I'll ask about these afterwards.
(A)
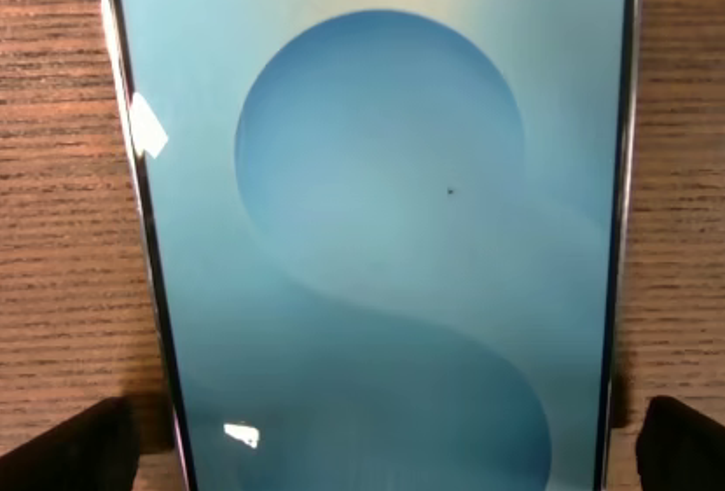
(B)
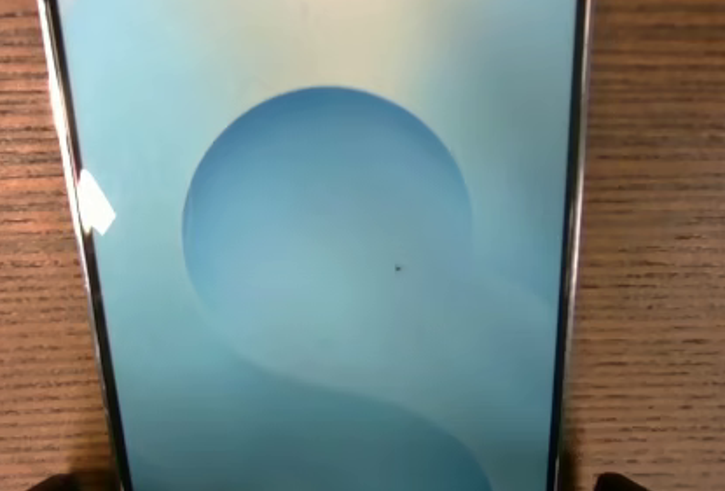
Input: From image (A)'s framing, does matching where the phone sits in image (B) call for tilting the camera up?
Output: yes
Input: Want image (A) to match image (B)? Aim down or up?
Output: up
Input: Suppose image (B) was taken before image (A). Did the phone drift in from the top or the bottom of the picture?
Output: the bottom
